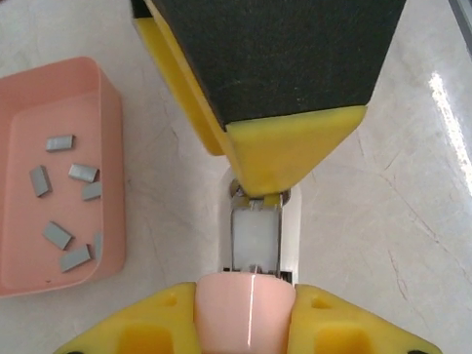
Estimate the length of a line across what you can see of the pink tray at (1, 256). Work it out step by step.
Physical size ≈ 18.3 cm
Opposite edges: (31, 71), (37, 291)
Size in the image = √((37 - 31)² + (291 - 71)²) = 220 px
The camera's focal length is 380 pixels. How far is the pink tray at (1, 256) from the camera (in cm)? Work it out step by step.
Distance from the camera = focal length · physical size / size in the image = 380 · 18.3 / 220 = 31.6 cm
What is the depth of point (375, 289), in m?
0.252
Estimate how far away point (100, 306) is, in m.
0.292
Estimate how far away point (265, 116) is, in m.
0.082
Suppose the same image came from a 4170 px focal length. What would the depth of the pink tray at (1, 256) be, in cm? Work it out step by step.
Distance from the camera = focal length · physical size / size in the image = 4170 · 18.3 / 220 = 346.9 cm
